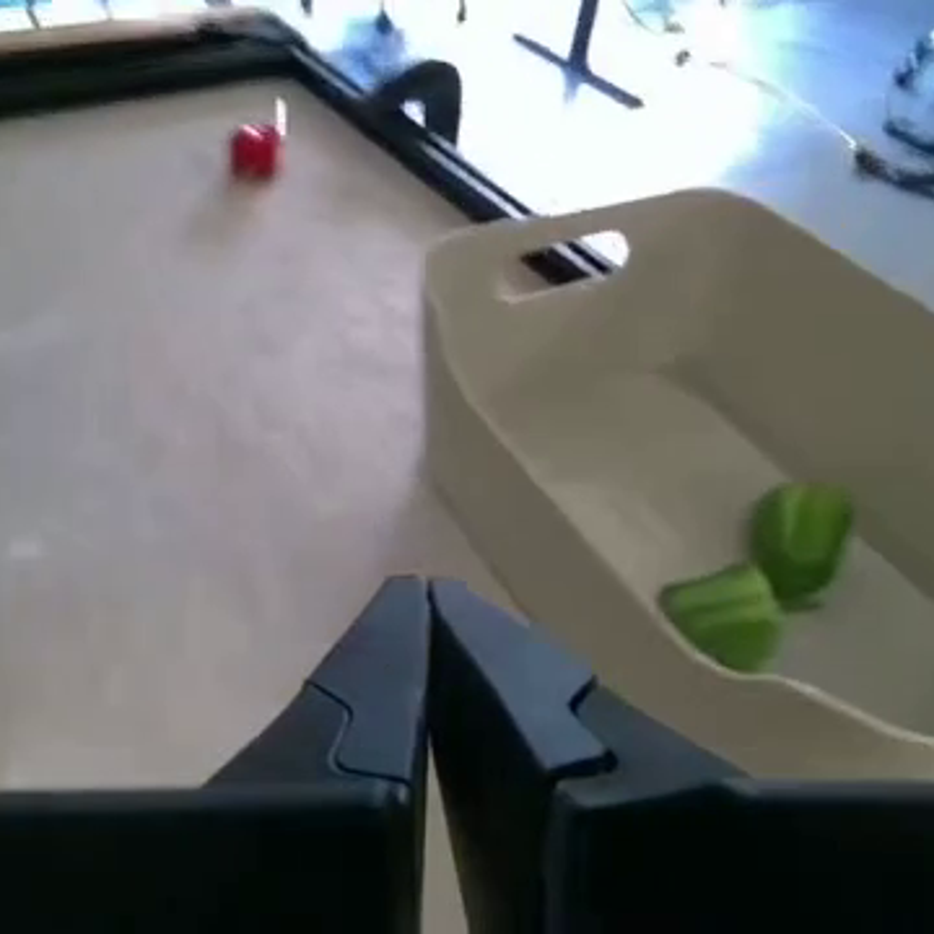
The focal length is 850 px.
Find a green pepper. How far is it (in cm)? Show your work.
Position in the image: (800, 517)
Opposite edges: (801, 483), (801, 605)
Size in the image = 605 − 483 = 122 px
True size ≈ 3.8 cm
Depth = focal length × true size / size in the image = 850 × 3.8 / 122 = 26.5 cm
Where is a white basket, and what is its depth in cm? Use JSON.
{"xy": [696, 377], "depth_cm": 33.8}
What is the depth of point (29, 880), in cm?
3.5
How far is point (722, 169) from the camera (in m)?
2.507
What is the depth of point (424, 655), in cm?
8.0
